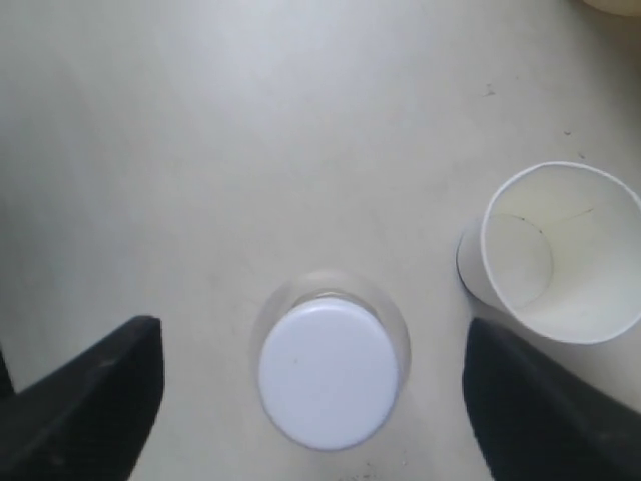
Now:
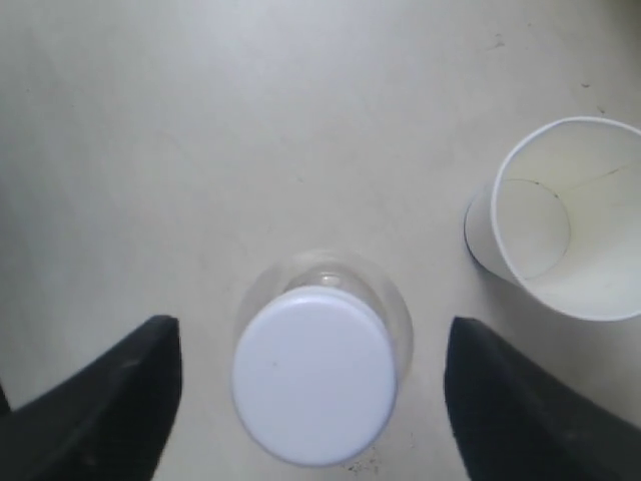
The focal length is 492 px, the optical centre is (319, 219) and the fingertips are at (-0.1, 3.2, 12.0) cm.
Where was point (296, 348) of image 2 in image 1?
[313, 348]
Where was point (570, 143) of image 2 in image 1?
[551, 184]
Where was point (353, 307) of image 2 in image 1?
[362, 314]
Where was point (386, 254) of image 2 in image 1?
[384, 280]
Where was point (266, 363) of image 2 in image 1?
[288, 360]
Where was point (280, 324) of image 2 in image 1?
[300, 327]
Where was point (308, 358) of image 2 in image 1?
[323, 357]
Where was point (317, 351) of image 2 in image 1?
[331, 351]
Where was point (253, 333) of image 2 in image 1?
[277, 336]
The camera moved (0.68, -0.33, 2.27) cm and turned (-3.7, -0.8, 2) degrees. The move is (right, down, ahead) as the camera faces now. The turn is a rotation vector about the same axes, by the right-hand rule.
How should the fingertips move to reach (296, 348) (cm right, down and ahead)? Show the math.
In image 1: (313, 348)
Lens distortion: small
With the camera's turn undone = (313, 348) rotated by (3.7, 0.8, -2) degrees = (324, 315)
Shift in y = 315 - 348 = -33 px
Pixels from centre = 315 - 219 = 96 px
Depth = (focal length · move down - pixels from centre · move ahead) / shift = (492 · (-0.33) - 96 · 2.27) / (-33) = (-162.36 - 217.92) / (-33) = -380.28 / (-33) = 11.5 cm
Right of the camera = (x - centre x) · depth / focal length = (296 - 319) · 11.5 / 492 = -0.5 cm
Down from the camera = (y - centre y) · depth / focal length = (348 - 219) · 11.5 / 492 = 3.0 cm
Offset = (right, down, depth) - fingertips = (-0.5, 3.0, 11.5) - (-0.1, 3.2, 12.0) = (-0.4, -0.2, -0.5) cm
Would closing now pinch that exact spot? yes
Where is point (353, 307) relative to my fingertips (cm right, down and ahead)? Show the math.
In image 1: (362, 314)
Lens distortion: small
With the camera's turn undone = (362, 314) rotated by (3.7, 0.8, -2) degrees = (371, 280)
Shift in y = 280 - 307 = -27 px
Pixels from centre = 280 - 219 = 61 px
Depth = (focal length · move down - pixels from centre · move ahead) / shift = (492 · (-0.33) - 61 · 2.27) / (-27) = (-162.36 - 138.47) / (-27) = -300.83 / (-27) = 11.1 cm
Right of the camera = (x - centre x) · depth / focal length = (353 - 319) · 11.1 / 492 = 0.8 cm
Down from the camera = (y - centre y) · depth / focal length = (307 - 219) · 11.1 / 492 = 2.0 cm
Offset = (right, down, depth) - fingertips = (0.8, 2.0, 11.1) - (-0.1, 3.2, 12.0) = (0.9, -1.2, -0.9) cm
Would closing now pinch that exact spot? maybe
